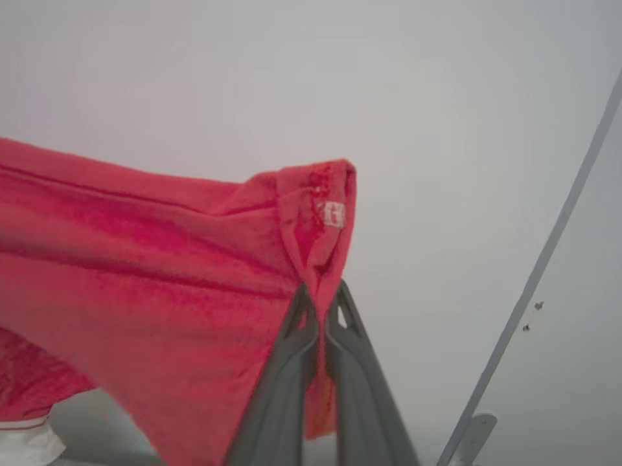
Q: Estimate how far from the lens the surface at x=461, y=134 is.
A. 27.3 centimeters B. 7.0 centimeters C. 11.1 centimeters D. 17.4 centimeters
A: A
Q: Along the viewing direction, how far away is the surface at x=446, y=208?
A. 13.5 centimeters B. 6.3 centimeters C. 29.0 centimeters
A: C
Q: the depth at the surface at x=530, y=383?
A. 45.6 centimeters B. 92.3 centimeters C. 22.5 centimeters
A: A
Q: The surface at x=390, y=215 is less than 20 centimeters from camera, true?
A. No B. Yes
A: A
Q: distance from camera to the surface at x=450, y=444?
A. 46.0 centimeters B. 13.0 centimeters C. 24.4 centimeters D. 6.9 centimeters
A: A
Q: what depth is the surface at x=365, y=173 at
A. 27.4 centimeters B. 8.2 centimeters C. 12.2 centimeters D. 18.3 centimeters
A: A
